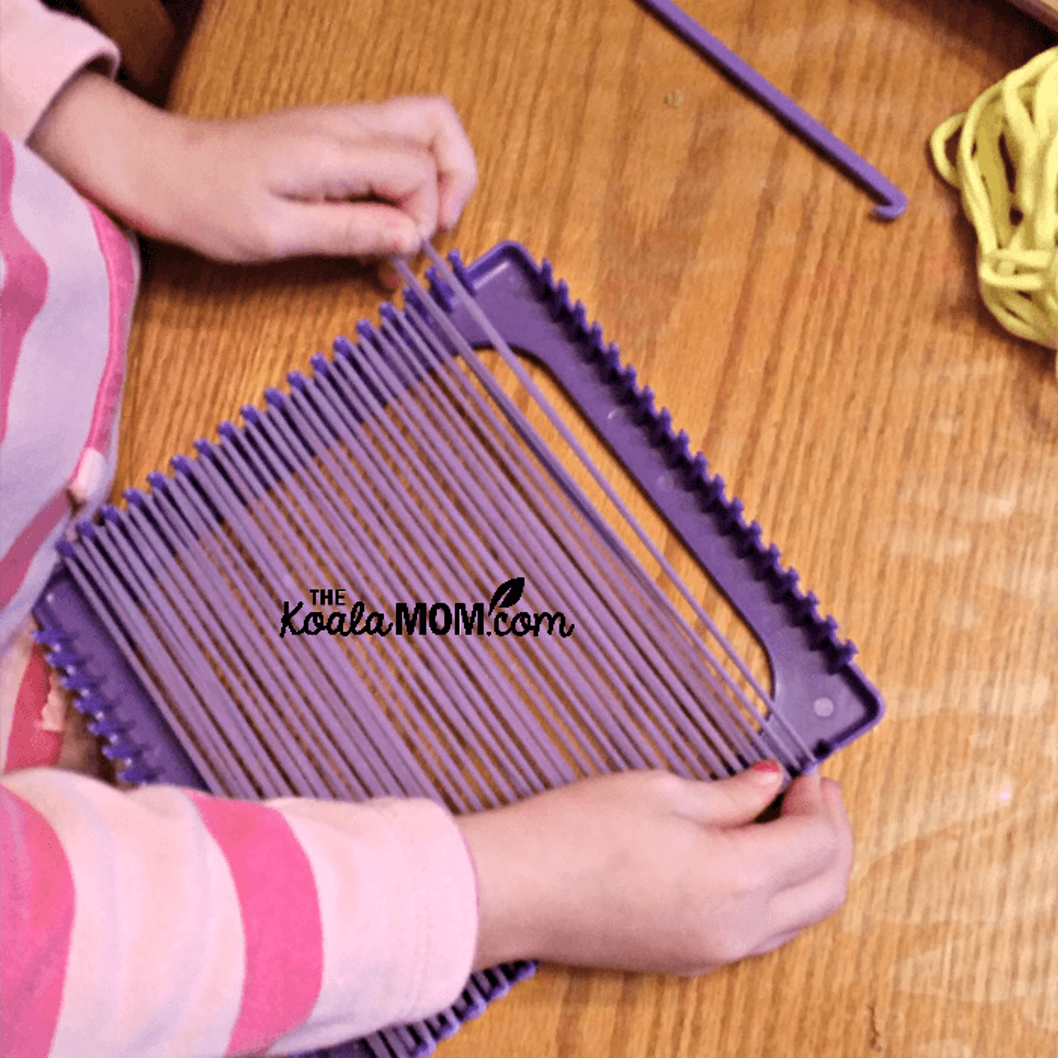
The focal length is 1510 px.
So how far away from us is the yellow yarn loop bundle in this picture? 506 mm
